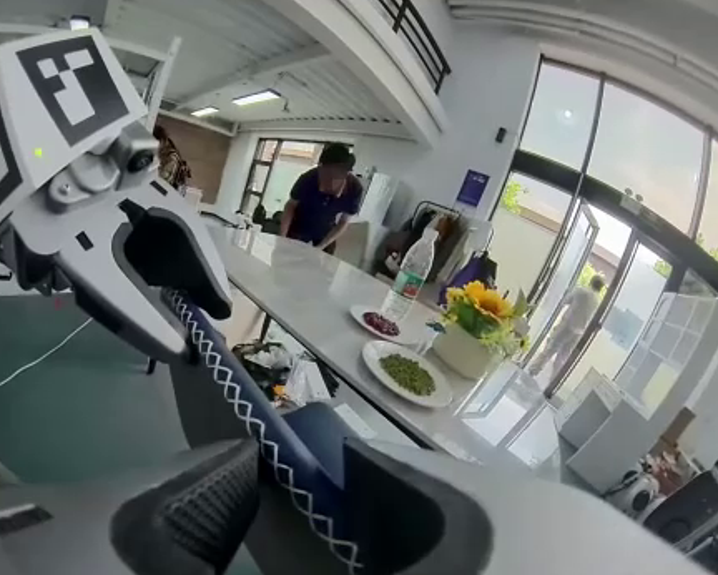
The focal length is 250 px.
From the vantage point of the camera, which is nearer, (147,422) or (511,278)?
(147,422)

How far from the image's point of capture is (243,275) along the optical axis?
0.513 m

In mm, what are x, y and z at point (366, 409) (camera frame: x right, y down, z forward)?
(66, 714, 1392)

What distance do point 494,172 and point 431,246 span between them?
11.220 ft

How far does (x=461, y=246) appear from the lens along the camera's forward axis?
3059mm

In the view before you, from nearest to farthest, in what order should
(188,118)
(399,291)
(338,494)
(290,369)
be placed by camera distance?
(338,494)
(399,291)
(290,369)
(188,118)

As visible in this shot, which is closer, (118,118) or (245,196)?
(118,118)

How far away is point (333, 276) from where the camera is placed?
79.8cm

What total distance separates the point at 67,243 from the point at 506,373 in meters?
0.837

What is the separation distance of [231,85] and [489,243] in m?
4.556

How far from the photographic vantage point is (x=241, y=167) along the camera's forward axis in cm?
573.6

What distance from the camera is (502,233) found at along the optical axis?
134.67 inches

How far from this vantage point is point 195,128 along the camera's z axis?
4813 millimetres

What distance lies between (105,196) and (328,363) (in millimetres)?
317

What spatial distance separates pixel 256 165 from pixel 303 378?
6108 millimetres

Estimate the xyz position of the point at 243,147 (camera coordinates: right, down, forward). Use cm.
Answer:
(-280.8, -375.9, 569.3)

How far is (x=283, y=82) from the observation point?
10.607 feet

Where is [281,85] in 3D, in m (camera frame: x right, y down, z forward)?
(-1.040, -3.261, 3.350)

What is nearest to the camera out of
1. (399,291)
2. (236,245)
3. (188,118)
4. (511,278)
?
(399,291)

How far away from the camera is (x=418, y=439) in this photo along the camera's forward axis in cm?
28.6

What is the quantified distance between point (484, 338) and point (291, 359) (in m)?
1.081

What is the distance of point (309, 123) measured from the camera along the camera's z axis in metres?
4.775

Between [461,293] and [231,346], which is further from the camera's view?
[231,346]
